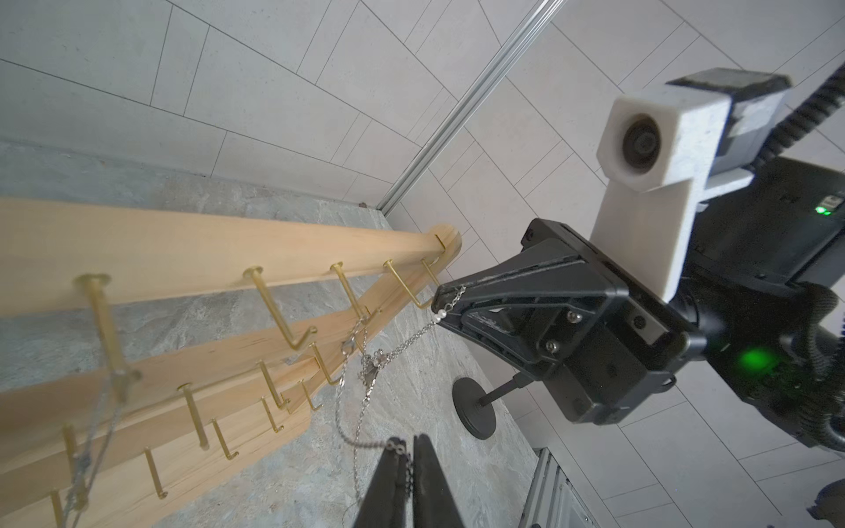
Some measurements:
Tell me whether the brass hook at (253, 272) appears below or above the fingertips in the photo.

above

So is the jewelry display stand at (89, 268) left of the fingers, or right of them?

left

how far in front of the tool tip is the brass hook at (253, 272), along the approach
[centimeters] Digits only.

2.9

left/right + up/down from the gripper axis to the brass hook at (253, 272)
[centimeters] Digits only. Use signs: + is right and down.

(-5.4, -4.4)

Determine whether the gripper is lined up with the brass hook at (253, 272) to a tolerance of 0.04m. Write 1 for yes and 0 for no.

0

